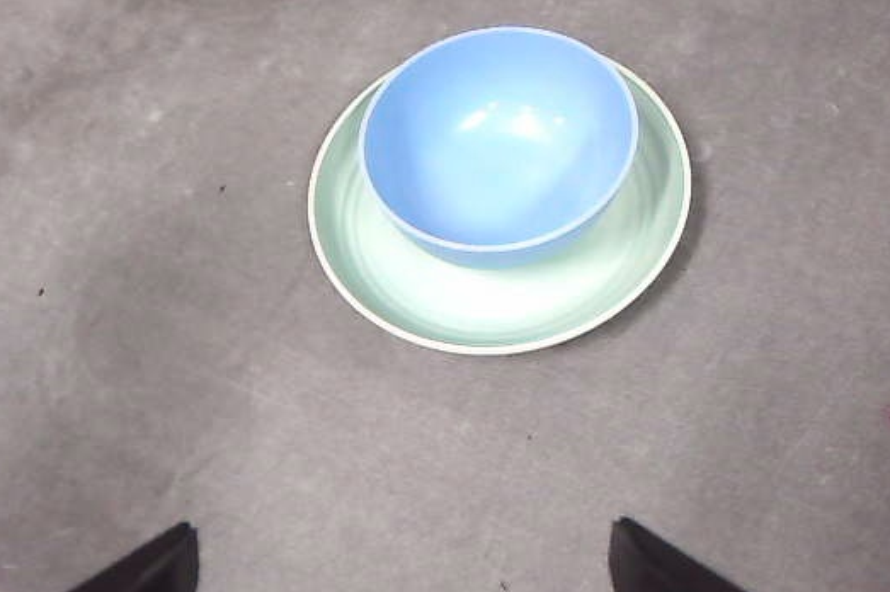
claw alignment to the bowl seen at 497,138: 5.5 cm to the right; 3.2 cm up
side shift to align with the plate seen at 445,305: 2.2 cm to the right
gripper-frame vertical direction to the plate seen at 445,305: down
